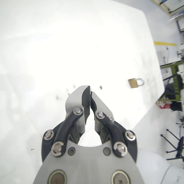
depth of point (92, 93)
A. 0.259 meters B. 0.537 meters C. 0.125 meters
C
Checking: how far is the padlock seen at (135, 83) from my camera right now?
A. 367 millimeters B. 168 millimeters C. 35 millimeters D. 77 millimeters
A
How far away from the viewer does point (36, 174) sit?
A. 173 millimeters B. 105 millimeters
A
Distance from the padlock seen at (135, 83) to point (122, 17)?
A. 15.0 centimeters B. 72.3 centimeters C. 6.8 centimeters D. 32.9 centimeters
D
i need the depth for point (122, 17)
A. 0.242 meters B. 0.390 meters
B
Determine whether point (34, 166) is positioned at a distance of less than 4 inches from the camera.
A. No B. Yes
A
